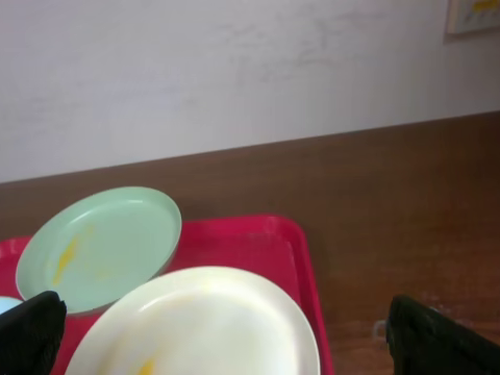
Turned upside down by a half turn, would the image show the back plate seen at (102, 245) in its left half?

no

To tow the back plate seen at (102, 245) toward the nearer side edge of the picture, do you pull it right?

no

